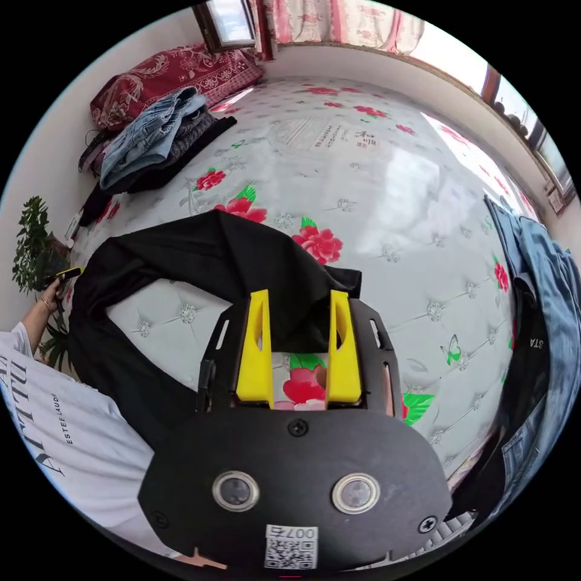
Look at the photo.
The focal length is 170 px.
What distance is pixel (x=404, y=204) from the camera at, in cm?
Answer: 26.4
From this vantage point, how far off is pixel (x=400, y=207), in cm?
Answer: 26.3
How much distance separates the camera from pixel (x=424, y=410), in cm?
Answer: 17.8
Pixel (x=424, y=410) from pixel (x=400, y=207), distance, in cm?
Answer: 35.9
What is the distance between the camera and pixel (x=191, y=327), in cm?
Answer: 24.5
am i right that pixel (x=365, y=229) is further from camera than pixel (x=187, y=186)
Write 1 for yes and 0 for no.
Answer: 0
